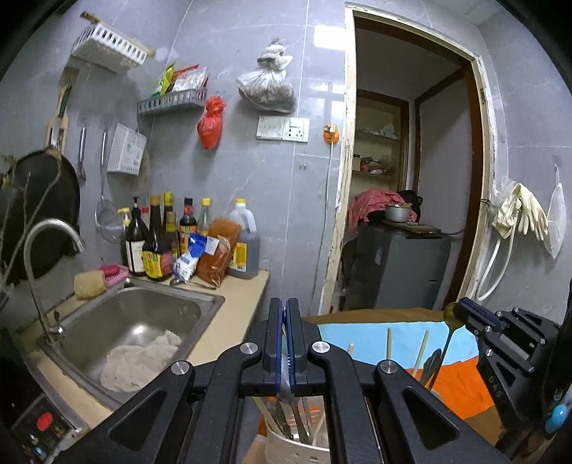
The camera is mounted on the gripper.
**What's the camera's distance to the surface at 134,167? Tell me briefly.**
Its depth is about 22.7 inches.

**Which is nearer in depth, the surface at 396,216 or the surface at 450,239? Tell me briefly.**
I'd say the surface at 450,239.

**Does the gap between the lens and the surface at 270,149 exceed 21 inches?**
yep

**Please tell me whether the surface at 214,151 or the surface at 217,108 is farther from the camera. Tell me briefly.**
The surface at 214,151, I'd say.

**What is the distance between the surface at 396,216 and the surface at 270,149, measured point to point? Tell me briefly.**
That's roughly 41.4 inches.

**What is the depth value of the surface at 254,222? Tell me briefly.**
Looks like 27.0 inches.

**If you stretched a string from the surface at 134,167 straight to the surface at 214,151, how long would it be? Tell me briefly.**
~11.4 inches

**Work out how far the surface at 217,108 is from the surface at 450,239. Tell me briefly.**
Roughly 55.9 inches.

